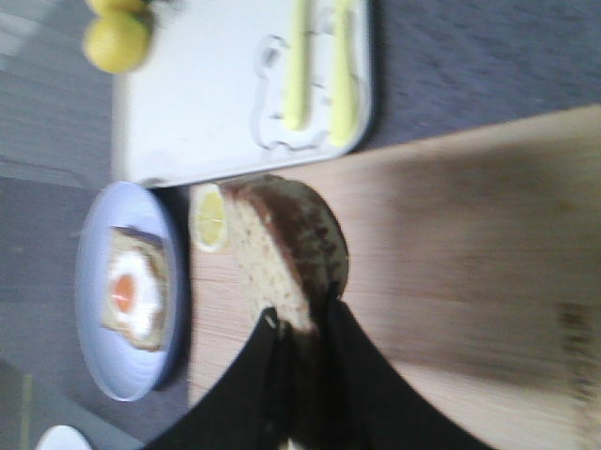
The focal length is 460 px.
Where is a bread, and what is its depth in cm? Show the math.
Position in the image: (136, 257)
Opposite edges: (130, 343), (143, 232)
Size in the image = √((143 − 130)² + (343 − 232)²) = 112 px
Physical size ≈ 10.5 cm
Distance = focal length × physical size ÷ size in the image = 460 × 10.5 ÷ 112 = 43.1 cm
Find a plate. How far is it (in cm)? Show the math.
Position in the image: (124, 370)
Opposite edges: (129, 183), (129, 400)
Size in the image = 400 − 183 = 217 px
Physical size ≈ 21.0 cm
Distance = focal length × physical size ÷ size in the image = 460 × 21.0 ÷ 217 = 44.5 cm
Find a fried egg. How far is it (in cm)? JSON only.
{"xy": [134, 302], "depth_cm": 43.2}
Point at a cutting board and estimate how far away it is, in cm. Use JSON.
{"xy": [472, 227], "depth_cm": 22.9}
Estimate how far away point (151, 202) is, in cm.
44.2
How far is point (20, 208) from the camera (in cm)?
76.8
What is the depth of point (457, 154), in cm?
23.7
